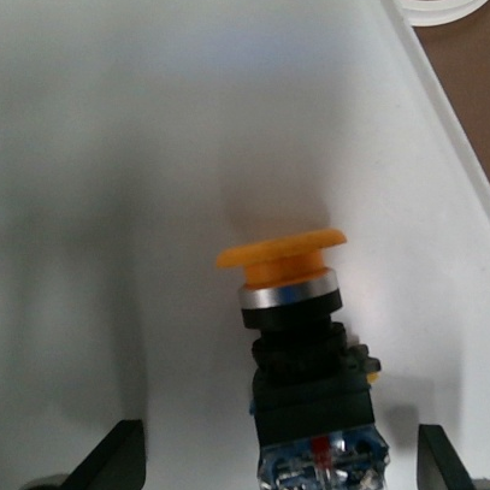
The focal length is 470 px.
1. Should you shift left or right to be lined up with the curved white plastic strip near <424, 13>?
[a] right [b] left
a
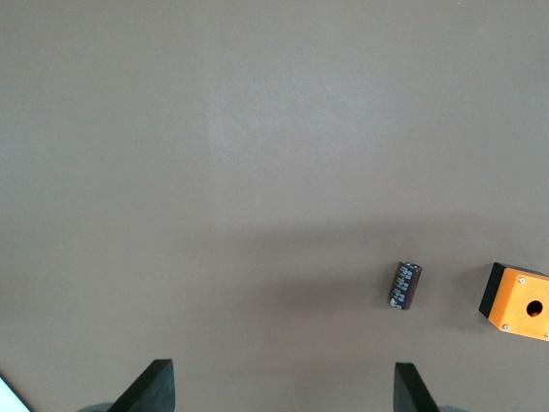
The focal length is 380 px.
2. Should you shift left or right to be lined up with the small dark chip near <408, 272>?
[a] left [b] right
b
